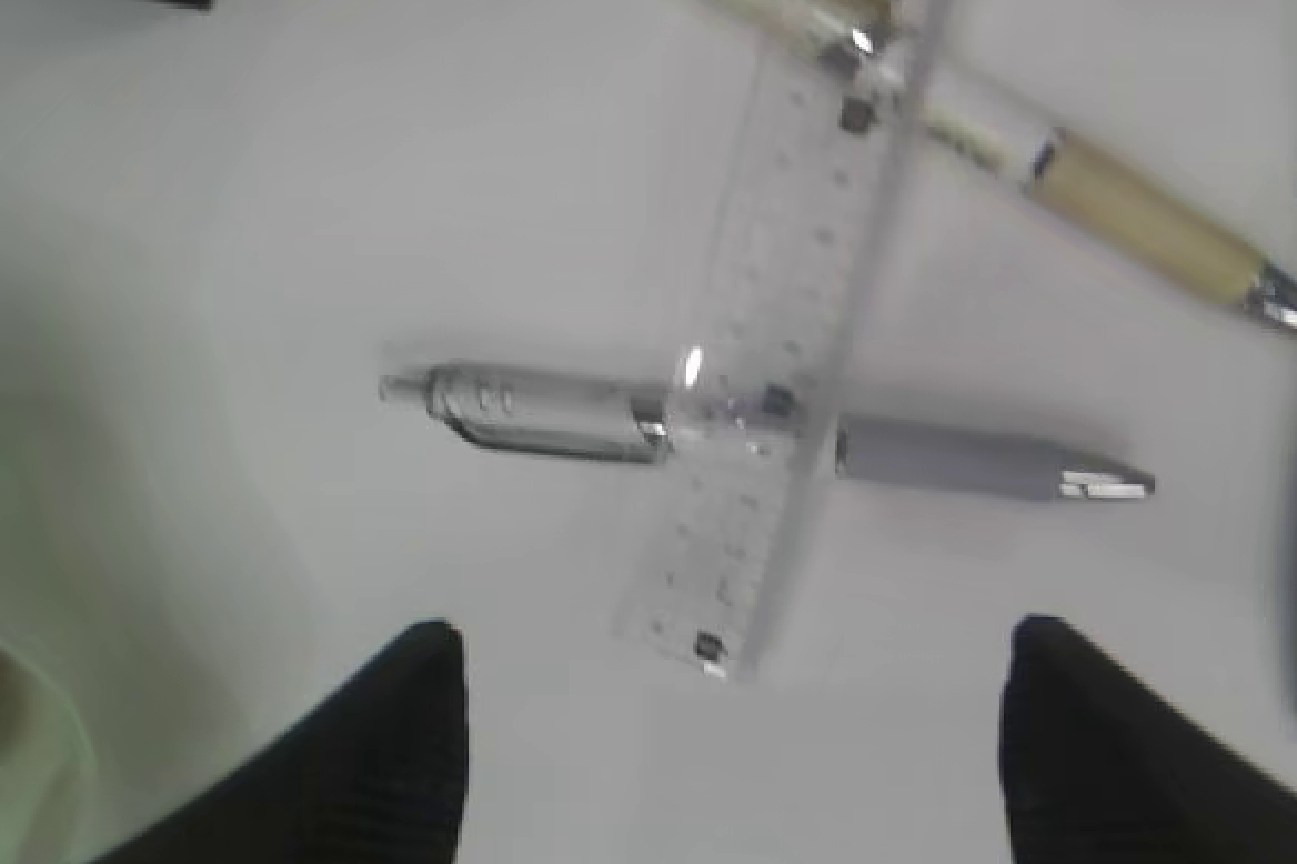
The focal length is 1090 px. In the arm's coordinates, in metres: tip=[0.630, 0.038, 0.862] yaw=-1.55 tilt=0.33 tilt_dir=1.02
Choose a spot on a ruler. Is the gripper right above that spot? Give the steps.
Ruler: pixel (787, 292)
Going straight down, the gripper lands at: (861, 485)
Gap right in the picture ~ -0.015 m
Gap up in the picture ~ 0.036 m
Picture right, in the arm's axes = (cos(yaw), sin(yaw)) = (cos(-1.55), sin(-1.55)) = (0.021, -1.000)
Picture up, in the arm's axes = (-sin(yaw), cos(yaw)) = (1.000, 0.021)
Move = gap right * picture right + gap up * picture up = -0.015 * (0.021, -1.000) + 0.036 * (1.000, 0.021) = (0.036, 0.016) m
Target = tip + move = (0.630, 0.038) + (0.036, 0.016) = (0.666, 0.054) m
Length of the move = sqrt(0.036**2 + 0.016**2) = 0.039 m
Lined up (within 0.02 m)? 0.039 >= 0.02, so no
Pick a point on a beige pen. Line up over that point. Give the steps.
Beige pen: pixel (1124, 214)
Going straight down, the gripper lands at: (861, 485)
Gap right in the picture ~ 0.043 m
Gap up in the picture ~ 0.052 m
Picture right, in the arm's axes = (cos(yaw), sin(yaw)) = (cos(-1.55), sin(-1.55)) = (0.021, -1.000)
Picture up, in the arm's axes = (-sin(yaw), cos(yaw)) = (1.000, 0.021)
Move = gap right * picture right + gap up * picture up = 0.043 * (0.021, -1.000) + 0.052 * (1.000, 0.021) = (0.053, -0.042) m
Target = tip + move = (0.630, 0.038) + (0.053, -0.042) = (0.683, -0.004) m
Length of the move = sqrt(0.053**2 + (-0.042)**2) = 0.068 m
Lined up to begin with (within 0.02 m)? 0.068 >= 0.02, so no
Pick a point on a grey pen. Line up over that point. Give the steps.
Grey pen: pixel (956, 456)
Going straight down, the gripper lands at: (861, 485)
Gap right in the picture ~ 0.018 m
Gap up in the picture ~ 0.009 m
Picture right, in the arm's axes = (cos(yaw), sin(yaw)) = (cos(-1.55), sin(-1.55)) = (0.021, -1.000)
Picture up, in the arm's axes = (-sin(yaw), cos(yaw)) = (1.000, 0.021)
Move = gap right * picture right + gap up * picture up = 0.018 * (0.021, -1.000) + 0.009 * (1.000, 0.021) = (0.009, -0.018) m
Target = tip + move = (0.630, 0.038) + (0.009, -0.018) = (0.639, 0.020) m
Length of the move = sqrt(0.009**2 + (-0.018)**2) = 0.02012 m
Lined up to begin with (within 0.02 m)? 0.02012 >= 0.02, so no
